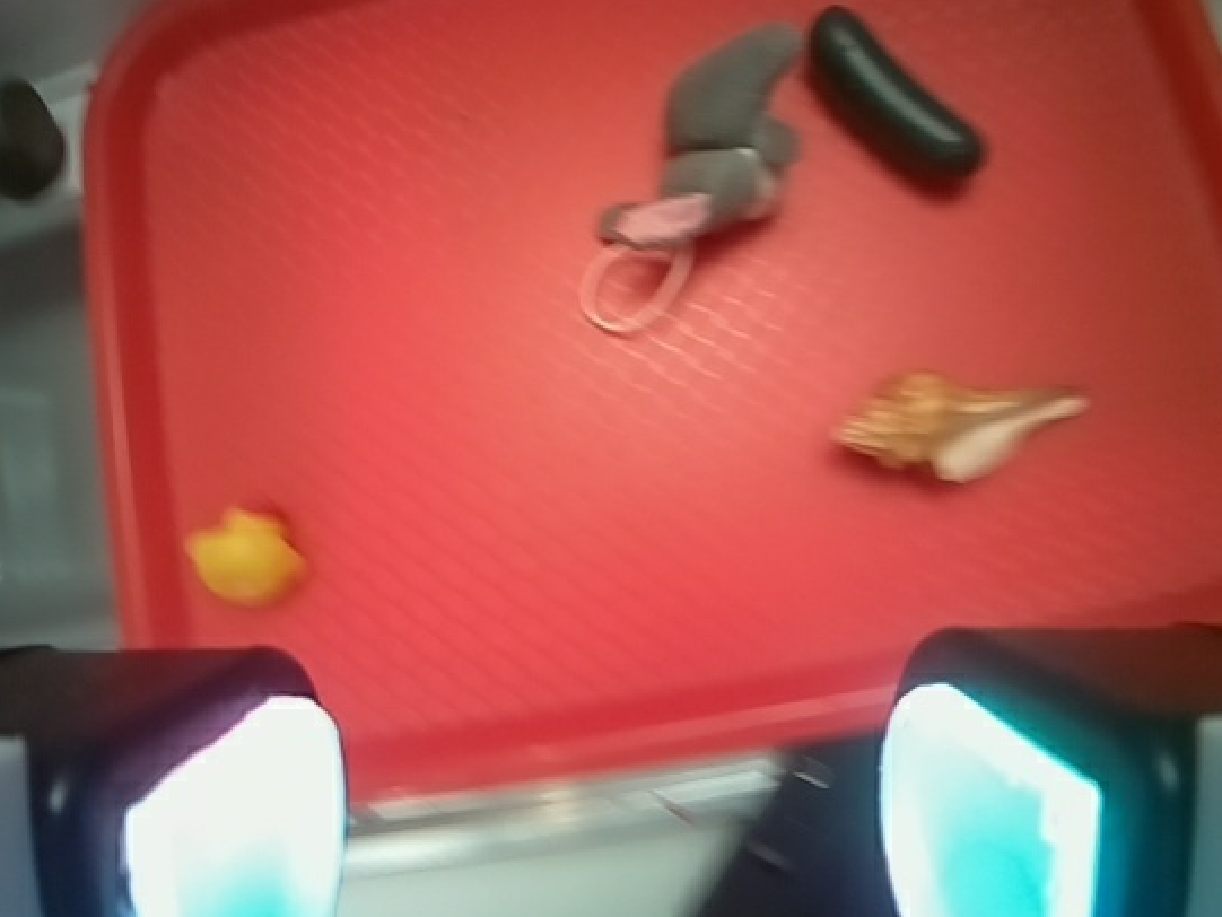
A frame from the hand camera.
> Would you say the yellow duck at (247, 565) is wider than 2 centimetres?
Yep.
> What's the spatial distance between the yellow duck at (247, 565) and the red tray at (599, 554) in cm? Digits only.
12
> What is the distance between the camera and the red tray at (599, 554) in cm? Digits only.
26
